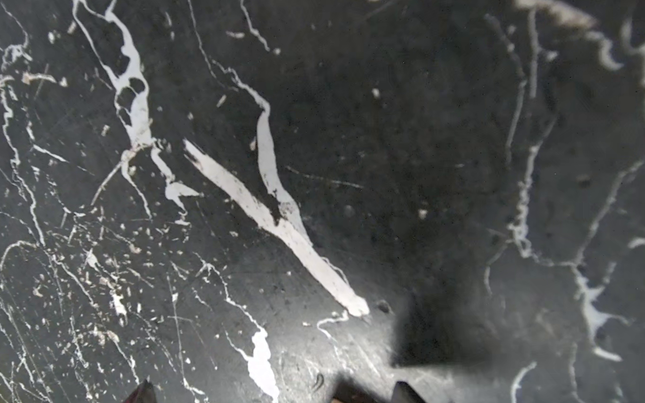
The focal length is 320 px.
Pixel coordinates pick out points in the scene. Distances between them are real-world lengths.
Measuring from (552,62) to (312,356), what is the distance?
10.3 cm

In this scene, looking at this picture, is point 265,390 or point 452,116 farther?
point 265,390

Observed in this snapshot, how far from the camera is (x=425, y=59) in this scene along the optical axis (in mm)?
86

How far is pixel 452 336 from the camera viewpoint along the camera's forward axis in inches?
3.99

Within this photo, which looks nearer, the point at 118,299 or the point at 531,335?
the point at 531,335

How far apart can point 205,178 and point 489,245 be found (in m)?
0.088

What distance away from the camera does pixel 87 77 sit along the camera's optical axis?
0.105 meters

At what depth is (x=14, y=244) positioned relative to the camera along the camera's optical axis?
0.431 ft

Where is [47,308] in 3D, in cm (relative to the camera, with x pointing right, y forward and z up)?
(-13.7, 13.7, -5.0)

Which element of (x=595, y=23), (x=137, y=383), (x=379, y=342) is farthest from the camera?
(x=137, y=383)

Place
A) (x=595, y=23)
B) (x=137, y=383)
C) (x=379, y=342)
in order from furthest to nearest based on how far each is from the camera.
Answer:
(x=137, y=383) > (x=379, y=342) > (x=595, y=23)

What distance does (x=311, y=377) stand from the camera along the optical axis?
0.377 ft

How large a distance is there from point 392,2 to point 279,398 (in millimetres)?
128

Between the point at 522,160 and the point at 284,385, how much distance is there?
0.339 feet

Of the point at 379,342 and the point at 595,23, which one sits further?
the point at 379,342

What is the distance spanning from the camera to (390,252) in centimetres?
9.9

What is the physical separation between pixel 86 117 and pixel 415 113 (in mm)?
114

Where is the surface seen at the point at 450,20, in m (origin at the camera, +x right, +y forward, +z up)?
(0.030, 0.084, 0.040)

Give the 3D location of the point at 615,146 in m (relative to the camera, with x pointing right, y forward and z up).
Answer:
(0.066, 0.084, 0.011)

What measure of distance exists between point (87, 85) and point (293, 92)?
0.078m

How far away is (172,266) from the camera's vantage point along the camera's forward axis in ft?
0.380

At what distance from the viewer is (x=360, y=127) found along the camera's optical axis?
9.3 cm

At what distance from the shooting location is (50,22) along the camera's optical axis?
10.3 cm
